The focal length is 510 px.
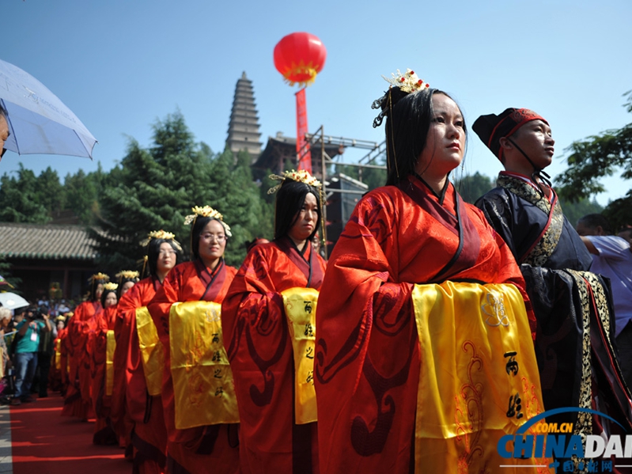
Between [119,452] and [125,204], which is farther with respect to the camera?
[125,204]

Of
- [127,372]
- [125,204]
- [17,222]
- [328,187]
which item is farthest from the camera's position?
[17,222]

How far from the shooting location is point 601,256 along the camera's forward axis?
3615 mm

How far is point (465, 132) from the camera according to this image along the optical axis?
2.36 meters

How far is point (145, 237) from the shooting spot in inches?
660

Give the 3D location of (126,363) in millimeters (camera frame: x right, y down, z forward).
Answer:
(-1868, 1244, 5039)

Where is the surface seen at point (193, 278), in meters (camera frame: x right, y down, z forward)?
(-1.05, 0.35, 4.39)

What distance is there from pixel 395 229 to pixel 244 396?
1659 millimetres

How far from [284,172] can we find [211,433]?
201 cm

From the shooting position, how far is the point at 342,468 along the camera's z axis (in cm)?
174

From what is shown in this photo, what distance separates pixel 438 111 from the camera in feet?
7.44

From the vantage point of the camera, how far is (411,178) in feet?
7.41

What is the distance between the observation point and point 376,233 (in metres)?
2.02

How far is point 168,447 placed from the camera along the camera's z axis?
3.90 meters

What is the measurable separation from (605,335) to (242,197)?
17.3 metres

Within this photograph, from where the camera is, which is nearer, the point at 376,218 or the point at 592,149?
the point at 376,218

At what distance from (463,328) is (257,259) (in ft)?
6.16

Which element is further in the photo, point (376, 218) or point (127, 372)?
point (127, 372)

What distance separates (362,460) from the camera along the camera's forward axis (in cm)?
173

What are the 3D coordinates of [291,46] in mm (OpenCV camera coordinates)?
(-741, -5754, 15502)

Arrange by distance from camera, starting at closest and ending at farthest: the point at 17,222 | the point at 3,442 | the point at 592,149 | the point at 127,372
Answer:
the point at 127,372, the point at 3,442, the point at 592,149, the point at 17,222

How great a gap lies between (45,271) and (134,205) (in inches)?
426

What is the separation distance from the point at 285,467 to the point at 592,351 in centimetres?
173
